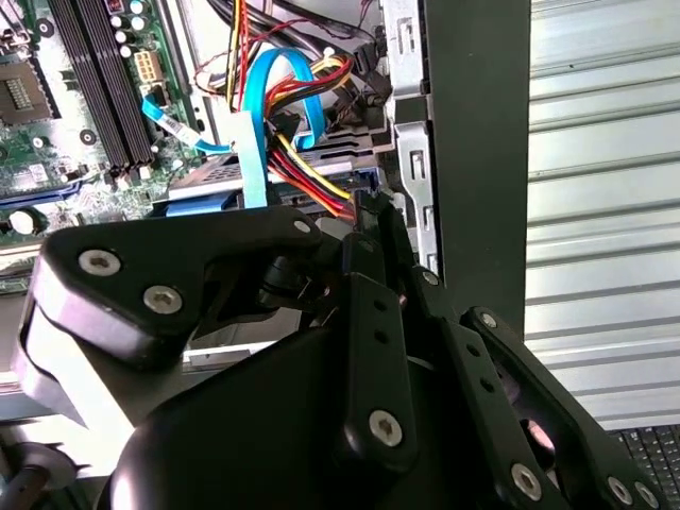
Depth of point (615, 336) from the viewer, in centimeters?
Approximately 40.3 cm.
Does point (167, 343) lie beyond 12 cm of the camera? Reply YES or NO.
NO
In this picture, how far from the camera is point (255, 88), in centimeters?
It's roughly 16.0 cm from the lens.
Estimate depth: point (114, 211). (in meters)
I'd estimate 0.341 m.
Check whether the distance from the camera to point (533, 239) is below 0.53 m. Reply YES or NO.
YES
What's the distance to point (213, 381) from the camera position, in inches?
I'd estimate 2.7 in.
